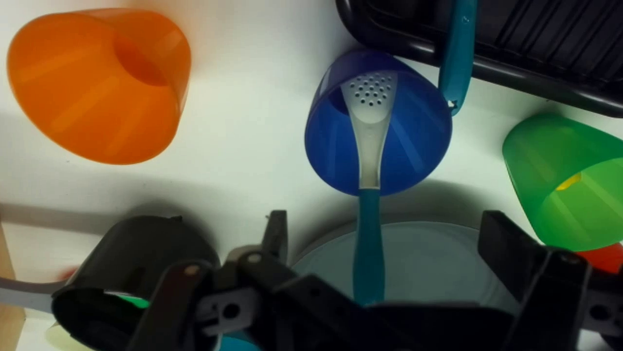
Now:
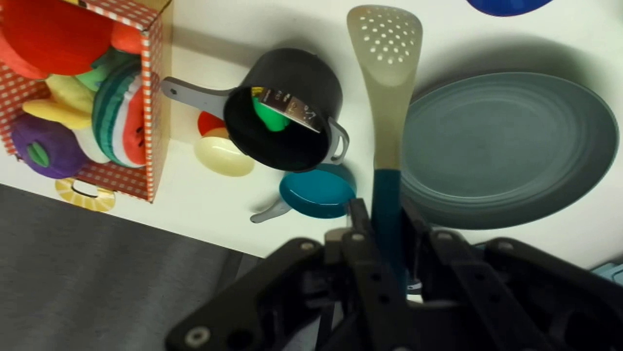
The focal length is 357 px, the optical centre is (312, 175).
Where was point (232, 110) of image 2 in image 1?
[72, 302]
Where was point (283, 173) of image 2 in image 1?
hidden
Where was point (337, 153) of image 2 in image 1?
hidden
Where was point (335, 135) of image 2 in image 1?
hidden
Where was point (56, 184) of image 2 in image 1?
out of view
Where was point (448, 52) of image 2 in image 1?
[329, 200]
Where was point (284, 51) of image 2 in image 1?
[135, 222]
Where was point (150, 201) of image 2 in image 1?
out of view
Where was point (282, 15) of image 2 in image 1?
[128, 181]
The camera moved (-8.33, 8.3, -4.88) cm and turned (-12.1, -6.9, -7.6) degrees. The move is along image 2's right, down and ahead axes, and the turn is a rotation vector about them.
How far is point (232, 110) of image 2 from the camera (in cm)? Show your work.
Match in image 1: (72, 302)
Lens distortion: small
Corrected for the turn = (72, 302) rotated by (12.1, 6.9, 7.6) degrees = (130, 190)
Shift in x = 130 - 232 = -102 px
Pixels from centre = 130 - 312 = -182 px
Depth = (focal length · move right - pixels from centre · move ahead) / shift = (357 · (-8.33) - (-182) · (-4.88)) / (-102) = (-2973.81 - 888.16) / (-102) = -3861.97 / (-102) = 37.9 cm
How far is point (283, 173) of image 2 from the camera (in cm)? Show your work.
Match in image 1: hidden, so can't triangulate
Depth ≈ 53.6 cm
